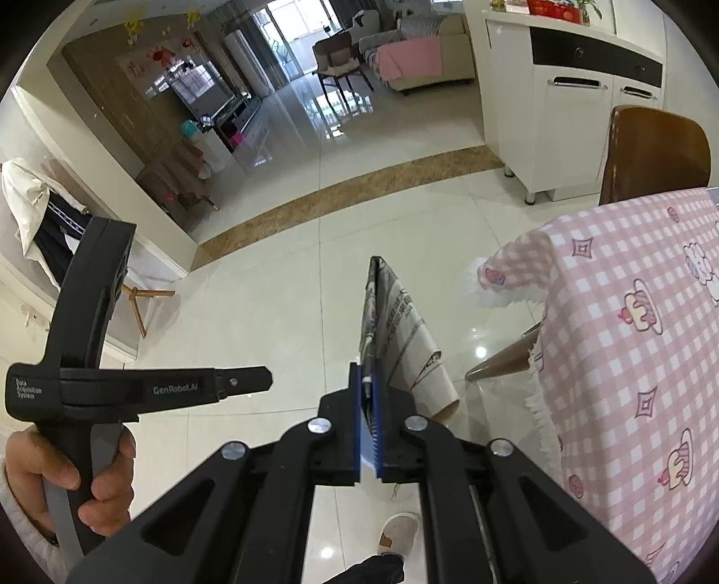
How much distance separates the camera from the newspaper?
13 cm
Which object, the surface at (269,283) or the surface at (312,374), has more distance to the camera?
the surface at (269,283)
